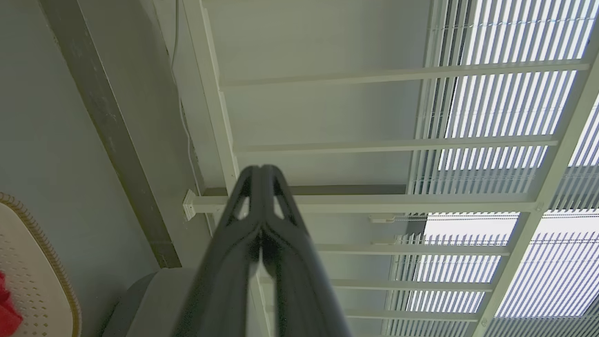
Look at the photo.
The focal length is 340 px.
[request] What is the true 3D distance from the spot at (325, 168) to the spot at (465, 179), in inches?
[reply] I get 16.7 in.
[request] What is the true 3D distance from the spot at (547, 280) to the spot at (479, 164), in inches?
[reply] I get 27.4 in.
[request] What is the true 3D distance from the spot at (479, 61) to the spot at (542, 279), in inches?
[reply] I get 38.7 in.
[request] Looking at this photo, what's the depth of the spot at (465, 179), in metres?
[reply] The camera is 1.114 m from the spot at (465, 179).
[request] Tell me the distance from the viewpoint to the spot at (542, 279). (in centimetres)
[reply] 142.2 cm, roughly.
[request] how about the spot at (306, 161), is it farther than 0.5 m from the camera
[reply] Yes.
